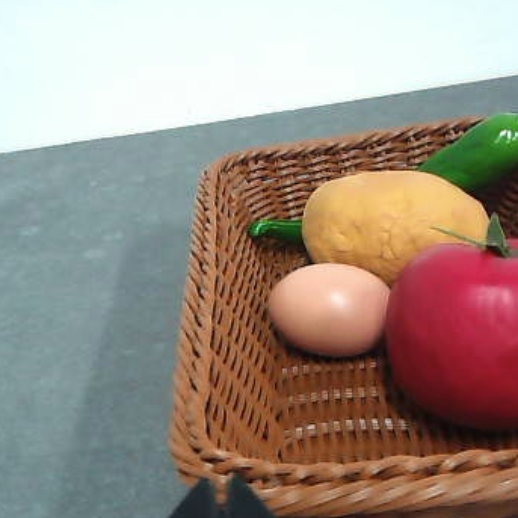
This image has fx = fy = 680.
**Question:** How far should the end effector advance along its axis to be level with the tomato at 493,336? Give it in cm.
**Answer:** ~11.0 cm.

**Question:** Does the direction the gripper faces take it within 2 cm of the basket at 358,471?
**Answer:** No.

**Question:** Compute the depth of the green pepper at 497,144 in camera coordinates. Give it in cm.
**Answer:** ~36.5 cm.

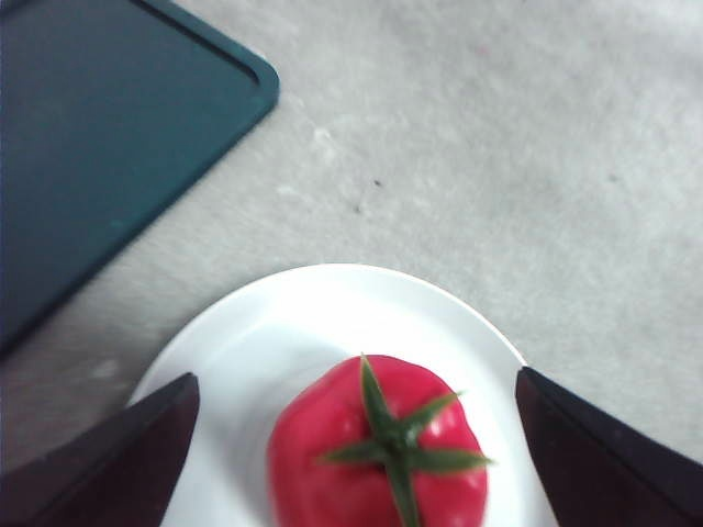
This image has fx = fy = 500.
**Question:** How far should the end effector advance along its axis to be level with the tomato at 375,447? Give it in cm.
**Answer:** ~2.3 cm.

